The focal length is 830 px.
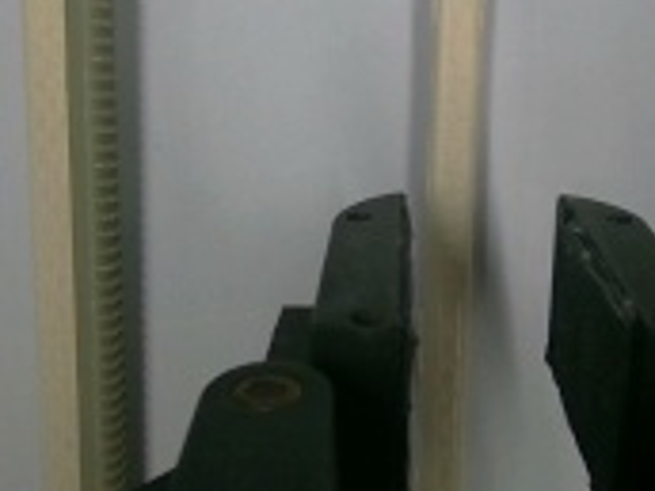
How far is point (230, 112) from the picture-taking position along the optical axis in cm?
11.8

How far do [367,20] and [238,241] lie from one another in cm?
3.6

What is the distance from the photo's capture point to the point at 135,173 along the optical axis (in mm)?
121

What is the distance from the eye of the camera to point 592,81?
11.1cm

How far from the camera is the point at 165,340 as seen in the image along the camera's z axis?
0.410 feet

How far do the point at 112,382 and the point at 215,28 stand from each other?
54 millimetres

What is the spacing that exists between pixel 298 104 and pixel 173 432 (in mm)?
52

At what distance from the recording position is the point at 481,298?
111mm

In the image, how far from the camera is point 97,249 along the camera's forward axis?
122 millimetres

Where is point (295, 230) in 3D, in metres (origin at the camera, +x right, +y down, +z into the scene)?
(-0.004, -0.002, 0.120)

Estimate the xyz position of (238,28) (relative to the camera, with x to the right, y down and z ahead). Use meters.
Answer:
(-0.012, -0.030, 0.116)

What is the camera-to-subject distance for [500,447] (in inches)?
4.81

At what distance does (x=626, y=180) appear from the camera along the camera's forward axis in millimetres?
114

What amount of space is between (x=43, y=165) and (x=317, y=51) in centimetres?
4.2

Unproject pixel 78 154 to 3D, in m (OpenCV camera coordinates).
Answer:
(-0.035, -0.013, 0.120)

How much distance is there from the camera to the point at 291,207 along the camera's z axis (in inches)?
4.70

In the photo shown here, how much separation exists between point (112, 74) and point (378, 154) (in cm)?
3.9
